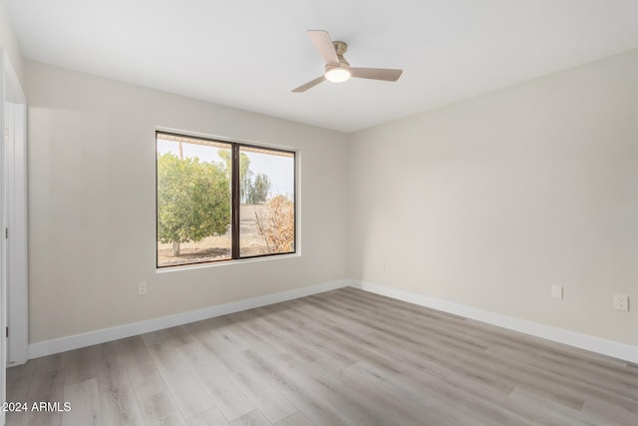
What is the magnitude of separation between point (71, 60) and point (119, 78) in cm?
38

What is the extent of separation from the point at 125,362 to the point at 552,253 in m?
3.89

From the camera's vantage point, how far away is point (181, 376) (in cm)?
225

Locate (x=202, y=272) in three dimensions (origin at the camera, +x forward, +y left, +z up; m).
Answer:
(3.45, 1.33, -0.68)

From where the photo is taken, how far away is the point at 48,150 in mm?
2586

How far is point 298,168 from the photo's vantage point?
4.39 metres

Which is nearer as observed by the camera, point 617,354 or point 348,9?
point 348,9

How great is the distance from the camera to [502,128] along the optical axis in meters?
3.18

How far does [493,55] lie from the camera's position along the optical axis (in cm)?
250

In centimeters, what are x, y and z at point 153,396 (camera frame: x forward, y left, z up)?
(201, 110, -122)

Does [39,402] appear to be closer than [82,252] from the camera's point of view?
Yes

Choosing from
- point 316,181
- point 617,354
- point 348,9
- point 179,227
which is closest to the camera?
point 348,9

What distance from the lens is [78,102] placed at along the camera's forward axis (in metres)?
2.73

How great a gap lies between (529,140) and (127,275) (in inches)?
165

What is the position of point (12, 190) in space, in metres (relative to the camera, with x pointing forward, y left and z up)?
(2.35, 2.38, 0.18)

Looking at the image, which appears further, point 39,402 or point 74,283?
point 74,283

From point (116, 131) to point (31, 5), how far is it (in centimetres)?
114

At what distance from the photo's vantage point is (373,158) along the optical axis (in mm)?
4547

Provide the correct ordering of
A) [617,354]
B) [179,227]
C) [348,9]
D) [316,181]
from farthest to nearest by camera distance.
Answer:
1. [316,181]
2. [179,227]
3. [617,354]
4. [348,9]

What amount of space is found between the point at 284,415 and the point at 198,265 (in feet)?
6.86

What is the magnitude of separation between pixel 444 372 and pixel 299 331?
54.9 inches

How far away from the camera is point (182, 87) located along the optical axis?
3.09 meters

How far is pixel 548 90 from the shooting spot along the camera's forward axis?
286 cm
